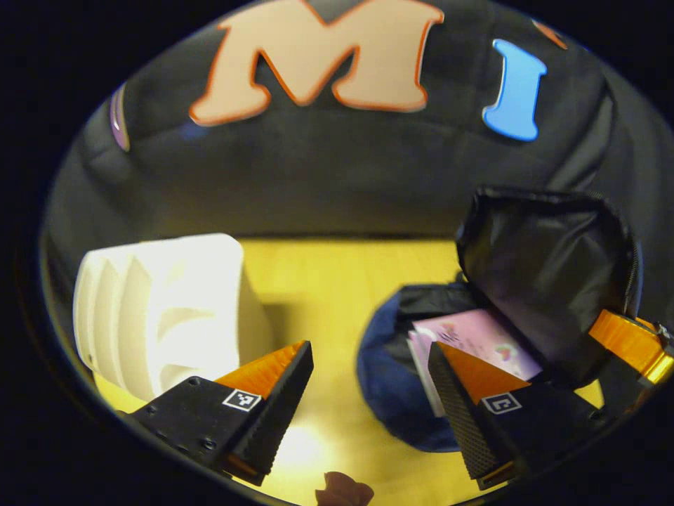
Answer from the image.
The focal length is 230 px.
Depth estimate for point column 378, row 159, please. 29.6 cm or so.
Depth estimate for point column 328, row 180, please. 32.9 cm or so.
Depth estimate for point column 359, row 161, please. 30.3 cm or so.
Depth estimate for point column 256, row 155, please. 29.0 cm or so.
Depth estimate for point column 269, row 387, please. 8.4 cm or so.
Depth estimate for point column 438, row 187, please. 31.6 cm or so.
